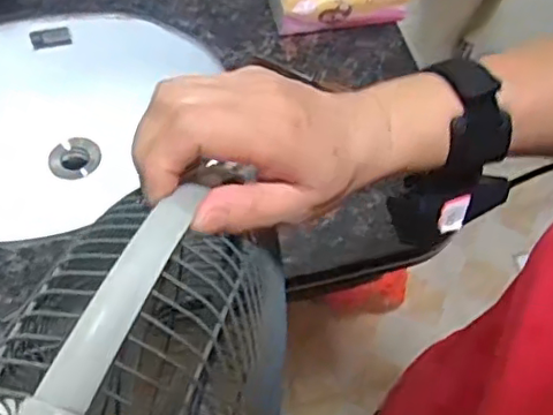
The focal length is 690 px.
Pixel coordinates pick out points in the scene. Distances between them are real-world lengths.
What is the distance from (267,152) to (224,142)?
20 mm

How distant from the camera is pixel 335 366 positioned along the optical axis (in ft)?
5.244

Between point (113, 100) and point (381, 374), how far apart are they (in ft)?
3.274

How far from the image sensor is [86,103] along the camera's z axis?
2.875 ft

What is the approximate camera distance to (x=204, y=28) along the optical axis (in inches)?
30.82

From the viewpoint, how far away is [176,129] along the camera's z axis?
27.8 cm

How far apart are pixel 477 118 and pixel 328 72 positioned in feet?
1.394

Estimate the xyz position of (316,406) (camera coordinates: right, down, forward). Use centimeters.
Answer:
(8.6, 42.2, 148.9)

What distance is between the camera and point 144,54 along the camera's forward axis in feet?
2.774

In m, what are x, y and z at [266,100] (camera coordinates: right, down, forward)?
(-0.004, -0.047, 0.300)

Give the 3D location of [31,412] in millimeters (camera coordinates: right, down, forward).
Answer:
(-72, 60, 208)

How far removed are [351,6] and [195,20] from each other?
0.180 meters

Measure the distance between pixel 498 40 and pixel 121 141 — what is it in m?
0.778

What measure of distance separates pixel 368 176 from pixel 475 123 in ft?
0.222

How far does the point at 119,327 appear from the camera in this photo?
23.5 cm

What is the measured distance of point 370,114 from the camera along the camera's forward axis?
337 millimetres

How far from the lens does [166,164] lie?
11.12 inches

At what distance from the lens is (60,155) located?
87.0cm
